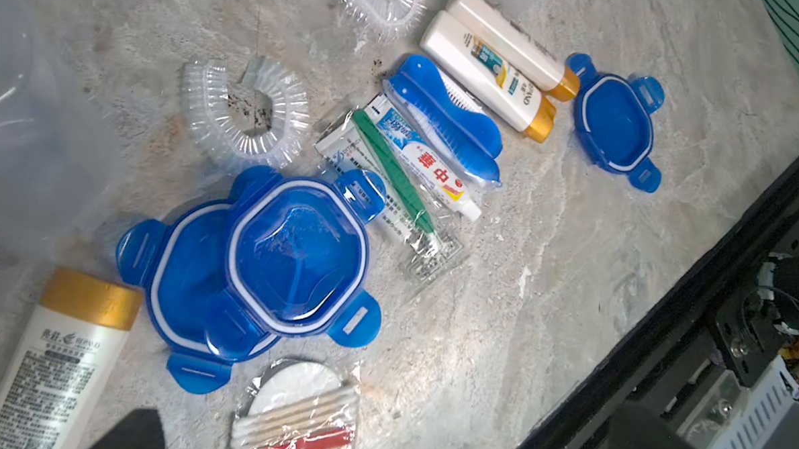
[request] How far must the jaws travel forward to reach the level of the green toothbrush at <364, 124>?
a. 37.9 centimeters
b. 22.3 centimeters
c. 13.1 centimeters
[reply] b. 22.3 centimeters
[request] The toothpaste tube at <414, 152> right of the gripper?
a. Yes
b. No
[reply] a. Yes
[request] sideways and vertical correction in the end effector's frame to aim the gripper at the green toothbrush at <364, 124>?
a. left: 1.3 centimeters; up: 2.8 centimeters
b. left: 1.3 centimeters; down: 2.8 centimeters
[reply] b. left: 1.3 centimeters; down: 2.8 centimeters
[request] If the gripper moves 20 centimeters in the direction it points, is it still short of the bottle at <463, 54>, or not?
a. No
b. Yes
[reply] b. Yes
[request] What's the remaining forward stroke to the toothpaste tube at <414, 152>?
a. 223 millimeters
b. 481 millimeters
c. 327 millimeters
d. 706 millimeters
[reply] a. 223 millimeters
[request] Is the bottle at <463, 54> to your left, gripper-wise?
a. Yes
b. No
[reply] b. No
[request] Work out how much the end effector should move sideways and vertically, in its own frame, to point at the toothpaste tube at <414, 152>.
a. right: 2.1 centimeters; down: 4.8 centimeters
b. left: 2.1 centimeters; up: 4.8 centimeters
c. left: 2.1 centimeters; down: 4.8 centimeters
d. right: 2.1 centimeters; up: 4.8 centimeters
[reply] a. right: 2.1 centimeters; down: 4.8 centimeters
